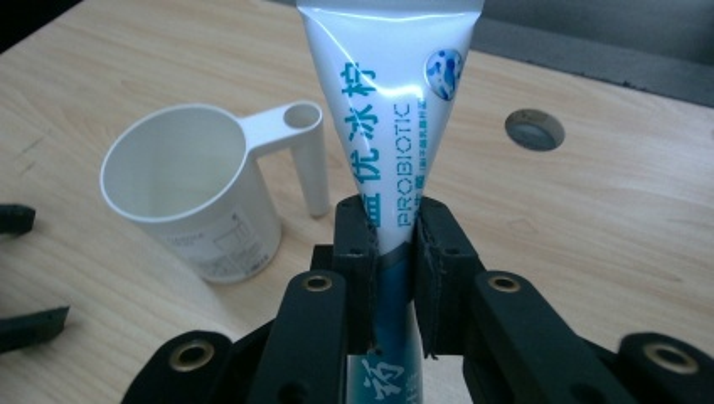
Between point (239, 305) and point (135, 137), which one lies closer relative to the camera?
point (135, 137)

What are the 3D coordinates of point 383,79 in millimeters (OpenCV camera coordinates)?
(6, -26, 78)

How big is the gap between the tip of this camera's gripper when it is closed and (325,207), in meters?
0.159

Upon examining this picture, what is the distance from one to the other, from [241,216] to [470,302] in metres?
0.153

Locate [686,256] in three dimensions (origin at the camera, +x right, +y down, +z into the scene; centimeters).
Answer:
(22.6, 3.8, 24.9)

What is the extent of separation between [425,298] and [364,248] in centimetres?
2.0

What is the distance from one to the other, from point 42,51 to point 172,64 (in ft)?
0.520

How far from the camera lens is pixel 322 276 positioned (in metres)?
0.072

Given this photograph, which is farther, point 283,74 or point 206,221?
point 283,74

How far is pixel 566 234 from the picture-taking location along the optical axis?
0.856 feet

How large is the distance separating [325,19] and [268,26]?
387 millimetres

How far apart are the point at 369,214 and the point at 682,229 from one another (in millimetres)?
287

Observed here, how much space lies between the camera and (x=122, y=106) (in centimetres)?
35.1

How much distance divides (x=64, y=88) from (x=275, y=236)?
0.992ft

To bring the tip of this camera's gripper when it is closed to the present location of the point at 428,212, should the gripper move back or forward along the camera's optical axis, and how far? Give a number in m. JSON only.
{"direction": "back", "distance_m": 0.020}

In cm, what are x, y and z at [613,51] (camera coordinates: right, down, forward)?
(91.0, -53.1, 128.3)

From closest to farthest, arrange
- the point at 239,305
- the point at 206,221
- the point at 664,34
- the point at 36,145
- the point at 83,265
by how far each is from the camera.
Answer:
the point at 206,221, the point at 239,305, the point at 83,265, the point at 36,145, the point at 664,34

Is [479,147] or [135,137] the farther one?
[479,147]

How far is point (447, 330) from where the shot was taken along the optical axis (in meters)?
0.079

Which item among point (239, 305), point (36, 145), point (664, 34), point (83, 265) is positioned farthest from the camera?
point (664, 34)

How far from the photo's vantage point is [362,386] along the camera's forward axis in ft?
0.322

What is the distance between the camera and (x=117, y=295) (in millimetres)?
254

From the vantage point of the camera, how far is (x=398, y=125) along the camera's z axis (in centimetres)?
8.1

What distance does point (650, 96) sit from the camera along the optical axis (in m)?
0.332

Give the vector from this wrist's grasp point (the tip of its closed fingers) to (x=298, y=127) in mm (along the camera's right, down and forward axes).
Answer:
(-41, -49, 94)

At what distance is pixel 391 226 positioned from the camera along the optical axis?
89 millimetres

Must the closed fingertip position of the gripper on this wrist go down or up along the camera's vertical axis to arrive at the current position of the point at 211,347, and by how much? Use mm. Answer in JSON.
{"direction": "down", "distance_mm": 16}
